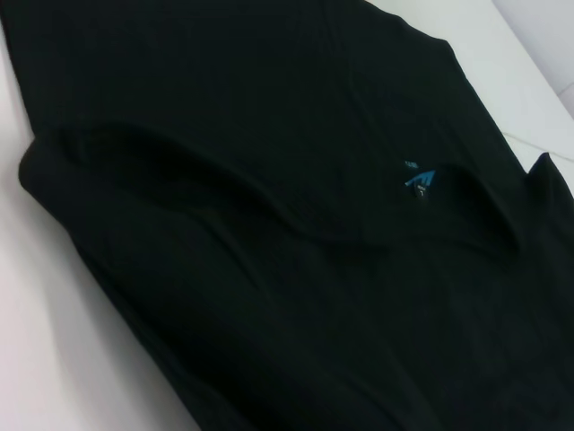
**Question:** Depth estimate for pixel column 214, row 96, please.
A. 144.5 centimeters
B. 67.3 centimeters
C. 31.3 centimeters
D. 14.6 centimeters
**Answer:** C

**Question:** Figure out whether pixel column 155, row 113 or pixel column 543, row 189 is nearer the camera.
A. pixel column 543, row 189
B. pixel column 155, row 113
**Answer:** B

**Question:** From where this photo was taken, how far away is pixel column 516, row 309?
A. 129.6 centimeters
B. 38.7 centimeters
C. 70.8 centimeters
**Answer:** B

**Question:** Compare the depth of pixel column 500, row 65 and pixel column 325, row 53; which is closer to the camera?
A. pixel column 325, row 53
B. pixel column 500, row 65
**Answer:** A

